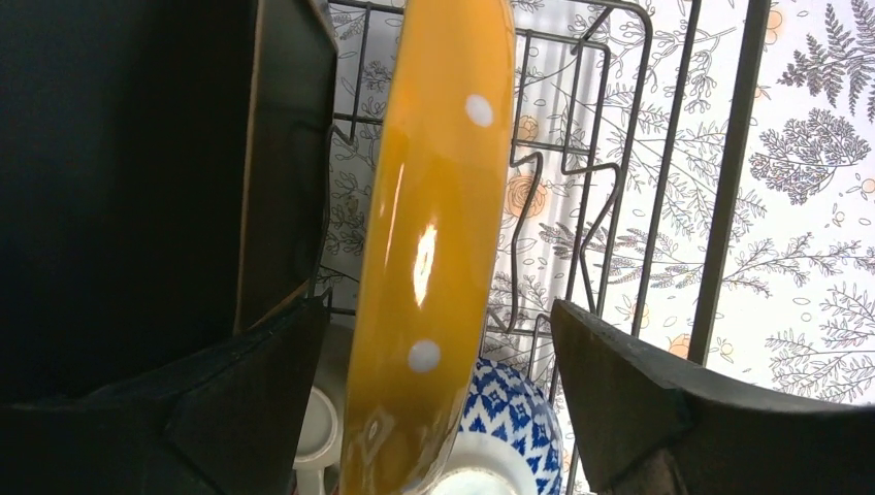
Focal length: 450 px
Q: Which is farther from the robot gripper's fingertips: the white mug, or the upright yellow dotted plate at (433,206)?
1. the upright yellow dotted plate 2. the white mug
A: 2
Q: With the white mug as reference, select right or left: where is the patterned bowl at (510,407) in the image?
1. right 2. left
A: 1
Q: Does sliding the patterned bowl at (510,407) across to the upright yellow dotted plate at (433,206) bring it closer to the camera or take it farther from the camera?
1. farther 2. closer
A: 2
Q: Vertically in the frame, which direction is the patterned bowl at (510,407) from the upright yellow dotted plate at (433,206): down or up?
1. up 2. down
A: 2
